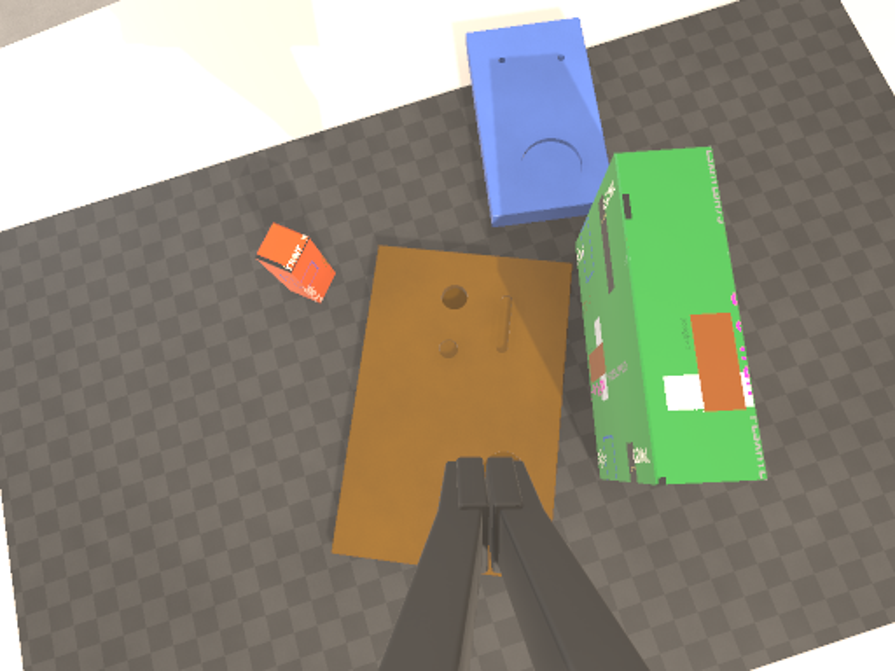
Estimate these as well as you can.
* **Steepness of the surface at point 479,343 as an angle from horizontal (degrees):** 0
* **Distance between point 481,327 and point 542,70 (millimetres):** 168
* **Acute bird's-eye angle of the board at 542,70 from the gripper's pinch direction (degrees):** 84
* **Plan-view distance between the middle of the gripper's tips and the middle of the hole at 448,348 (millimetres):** 74
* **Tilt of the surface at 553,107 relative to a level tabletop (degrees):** 0
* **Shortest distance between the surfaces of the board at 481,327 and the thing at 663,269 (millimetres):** 4
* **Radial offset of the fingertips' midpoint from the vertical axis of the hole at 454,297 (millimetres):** 104
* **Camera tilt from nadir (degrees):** 13
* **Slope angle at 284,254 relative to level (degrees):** 0
